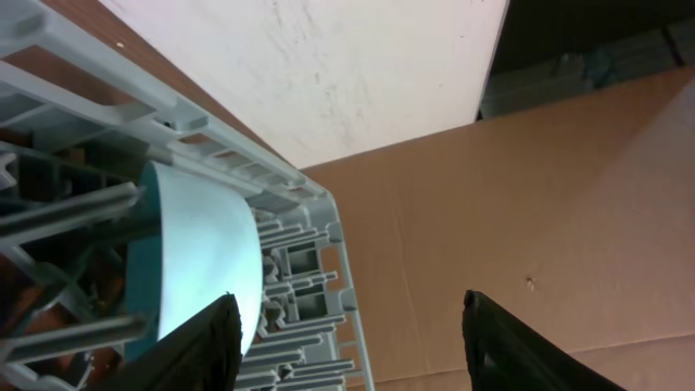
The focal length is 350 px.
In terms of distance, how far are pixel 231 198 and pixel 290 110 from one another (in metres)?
0.324

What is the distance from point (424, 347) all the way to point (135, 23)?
569 mm

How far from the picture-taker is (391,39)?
15.69 inches

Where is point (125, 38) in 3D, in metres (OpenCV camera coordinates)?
(-0.195, -0.138, 0.310)

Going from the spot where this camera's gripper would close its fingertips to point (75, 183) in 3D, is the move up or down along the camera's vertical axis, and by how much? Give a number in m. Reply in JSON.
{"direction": "up", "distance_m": 0.040}

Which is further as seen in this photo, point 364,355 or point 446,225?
point 446,225

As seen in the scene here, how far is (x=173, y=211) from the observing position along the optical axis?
0.148 meters

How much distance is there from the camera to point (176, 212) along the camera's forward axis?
0.490ft

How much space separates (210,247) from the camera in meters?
0.157

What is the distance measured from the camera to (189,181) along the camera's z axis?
0.170 metres

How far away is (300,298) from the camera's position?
1.558ft

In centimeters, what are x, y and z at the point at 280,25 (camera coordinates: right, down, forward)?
(-6.3, -16.6, 34.6)

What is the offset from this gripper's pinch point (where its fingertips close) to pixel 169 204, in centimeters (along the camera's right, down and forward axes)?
(-7.4, -3.0, 5.4)

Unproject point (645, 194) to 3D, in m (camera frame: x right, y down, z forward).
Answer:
(0.474, 0.002, 0.548)

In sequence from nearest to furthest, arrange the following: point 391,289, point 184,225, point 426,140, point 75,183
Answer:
point 184,225 < point 75,183 < point 391,289 < point 426,140

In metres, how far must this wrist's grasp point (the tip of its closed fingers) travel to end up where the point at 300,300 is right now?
0.399

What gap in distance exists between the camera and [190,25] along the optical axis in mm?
325

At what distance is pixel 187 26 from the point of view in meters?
0.325

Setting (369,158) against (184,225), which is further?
(369,158)

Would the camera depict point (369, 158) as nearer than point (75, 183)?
No

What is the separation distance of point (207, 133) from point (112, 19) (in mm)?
183

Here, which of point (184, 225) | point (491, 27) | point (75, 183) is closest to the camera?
point (184, 225)

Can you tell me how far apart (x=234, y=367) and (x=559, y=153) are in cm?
64.8

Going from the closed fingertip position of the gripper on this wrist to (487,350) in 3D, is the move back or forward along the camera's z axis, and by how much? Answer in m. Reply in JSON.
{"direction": "back", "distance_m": 0.018}

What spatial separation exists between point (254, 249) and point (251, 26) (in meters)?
0.252

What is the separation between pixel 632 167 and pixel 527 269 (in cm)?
23.7

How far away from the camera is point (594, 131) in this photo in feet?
1.927
